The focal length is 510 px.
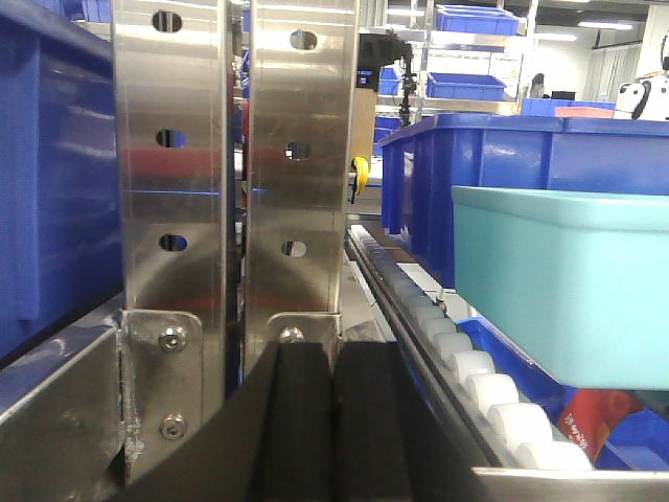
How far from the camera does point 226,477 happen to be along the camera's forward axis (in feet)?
0.24

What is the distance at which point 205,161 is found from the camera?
9.11 inches

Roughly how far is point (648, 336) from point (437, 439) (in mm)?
266

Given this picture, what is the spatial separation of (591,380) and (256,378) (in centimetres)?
26.7

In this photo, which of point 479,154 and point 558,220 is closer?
point 558,220

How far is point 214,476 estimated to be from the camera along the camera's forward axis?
0.237ft

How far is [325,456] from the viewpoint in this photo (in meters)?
0.08

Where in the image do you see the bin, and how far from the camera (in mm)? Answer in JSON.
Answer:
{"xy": [490, 178], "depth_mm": 491}

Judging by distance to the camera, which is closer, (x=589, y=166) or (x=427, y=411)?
(x=427, y=411)

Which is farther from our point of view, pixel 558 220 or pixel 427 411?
pixel 558 220

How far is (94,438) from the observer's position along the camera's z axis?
255 mm

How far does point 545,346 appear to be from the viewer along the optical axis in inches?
12.63

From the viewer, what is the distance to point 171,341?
0.25 metres

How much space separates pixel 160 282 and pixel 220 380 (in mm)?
67

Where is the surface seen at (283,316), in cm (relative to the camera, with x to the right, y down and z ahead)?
(-1.9, 4.5, 26.4)

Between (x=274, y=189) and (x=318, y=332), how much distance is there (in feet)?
0.27

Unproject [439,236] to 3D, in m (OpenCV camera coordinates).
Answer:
(0.125, 0.010, 0.546)

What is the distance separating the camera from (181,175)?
0.750 ft
